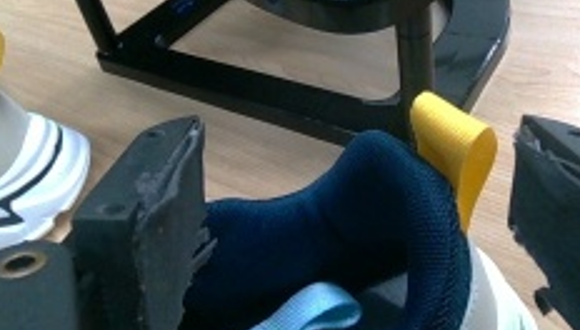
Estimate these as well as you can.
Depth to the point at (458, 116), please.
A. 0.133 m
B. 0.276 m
A.
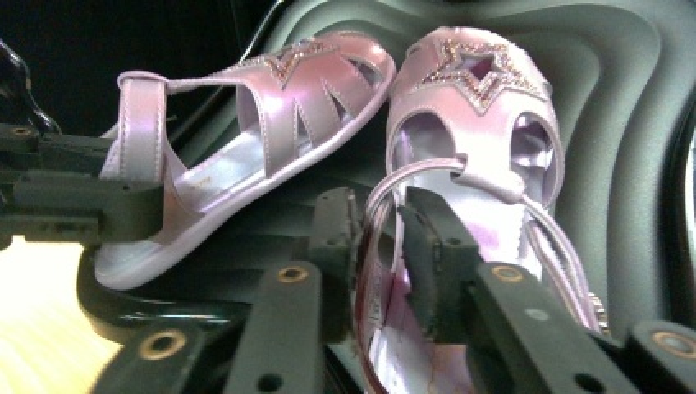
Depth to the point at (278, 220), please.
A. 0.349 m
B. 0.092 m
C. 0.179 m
C.
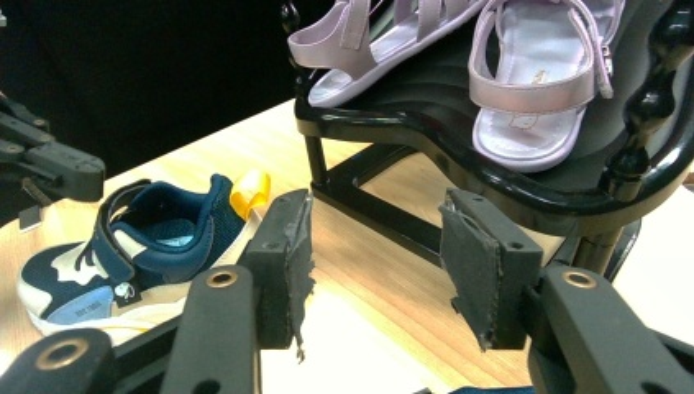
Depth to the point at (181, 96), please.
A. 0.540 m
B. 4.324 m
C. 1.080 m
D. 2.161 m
C.
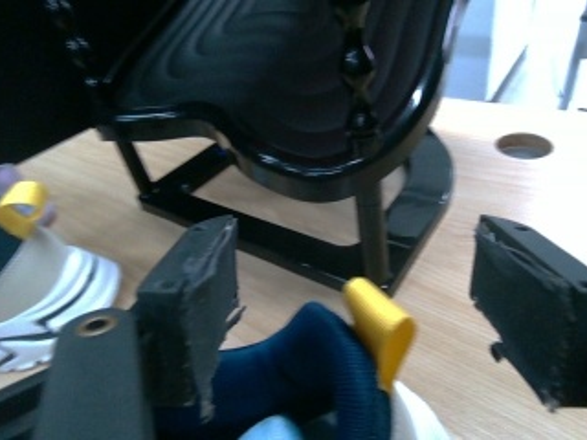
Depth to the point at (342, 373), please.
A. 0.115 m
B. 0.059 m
A.
